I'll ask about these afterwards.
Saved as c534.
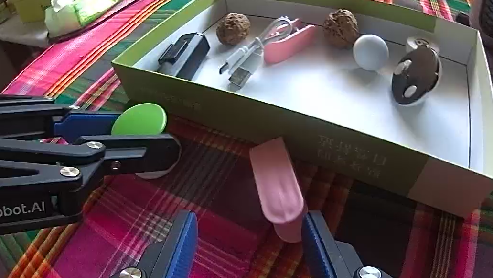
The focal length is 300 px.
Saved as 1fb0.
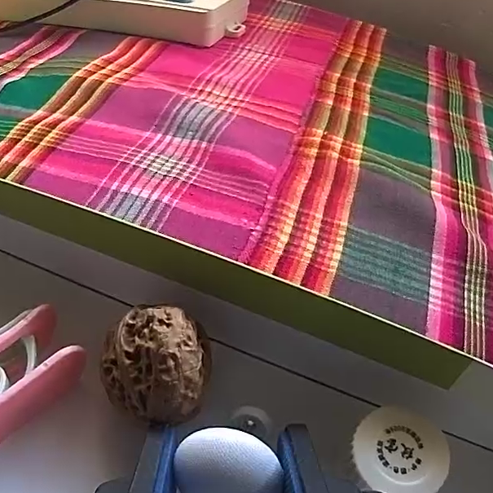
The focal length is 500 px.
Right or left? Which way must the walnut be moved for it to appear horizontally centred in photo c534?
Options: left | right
left
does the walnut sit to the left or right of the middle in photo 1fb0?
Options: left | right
left
